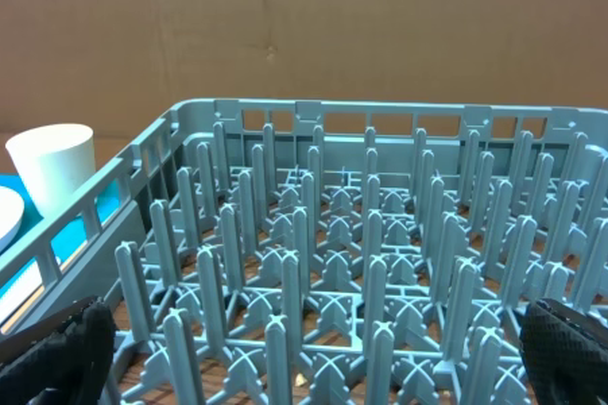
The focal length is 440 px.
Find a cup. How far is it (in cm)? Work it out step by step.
Location: (49, 150)
Opposite edges: (22, 180), (92, 148)
Size in pixels = sqrt((92 - 22)^2 + (180 - 148)^2) = 77 px
Real size: about 7.2 cm
Distance = focal length * real size / size in pixels = 440 * 7.2 / 77 = 41.1 cm
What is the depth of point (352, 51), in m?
0.574
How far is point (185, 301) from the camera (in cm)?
34.0
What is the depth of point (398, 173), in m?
0.518
